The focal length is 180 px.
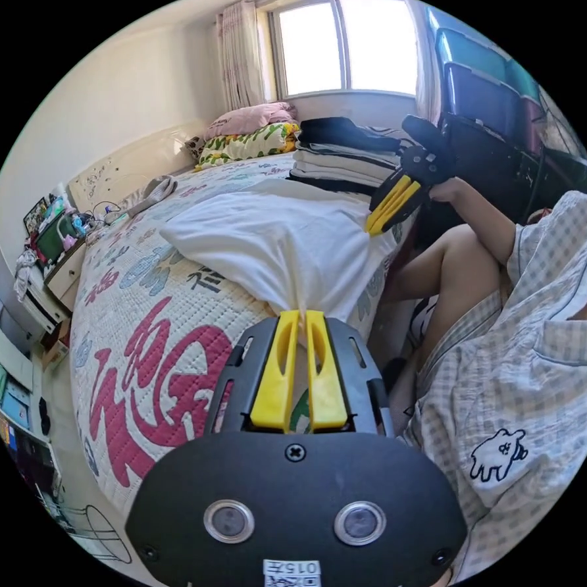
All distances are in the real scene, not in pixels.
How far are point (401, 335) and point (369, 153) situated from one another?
0.675 m

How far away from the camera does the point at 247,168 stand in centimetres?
84.5

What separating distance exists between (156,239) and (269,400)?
0.553 m

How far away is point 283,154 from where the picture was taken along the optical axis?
48.94 inches

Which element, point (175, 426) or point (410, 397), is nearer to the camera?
point (175, 426)

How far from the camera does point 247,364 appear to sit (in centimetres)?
8.1

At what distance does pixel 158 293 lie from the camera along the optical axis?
263mm

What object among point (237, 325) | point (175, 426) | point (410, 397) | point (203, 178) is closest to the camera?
point (175, 426)

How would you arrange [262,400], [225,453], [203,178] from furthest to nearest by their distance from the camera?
[203,178] → [262,400] → [225,453]

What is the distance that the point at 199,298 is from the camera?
0.233m

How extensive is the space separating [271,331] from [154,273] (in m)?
0.348

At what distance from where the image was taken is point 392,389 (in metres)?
0.485

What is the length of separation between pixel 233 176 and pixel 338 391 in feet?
3.172

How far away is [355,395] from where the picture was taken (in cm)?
6.5

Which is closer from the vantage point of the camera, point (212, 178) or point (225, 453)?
point (225, 453)

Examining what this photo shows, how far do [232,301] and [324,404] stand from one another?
183mm

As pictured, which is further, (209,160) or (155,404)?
(209,160)

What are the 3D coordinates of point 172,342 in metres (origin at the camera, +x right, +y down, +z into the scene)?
(-0.142, 0.055, 0.184)

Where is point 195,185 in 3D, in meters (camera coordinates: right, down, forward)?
(-0.541, -0.599, 0.846)

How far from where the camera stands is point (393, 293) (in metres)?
0.631

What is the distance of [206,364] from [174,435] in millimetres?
78

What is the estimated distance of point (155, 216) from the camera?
586 millimetres

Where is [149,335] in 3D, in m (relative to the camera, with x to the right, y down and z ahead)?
(-0.189, 0.051, 0.194)
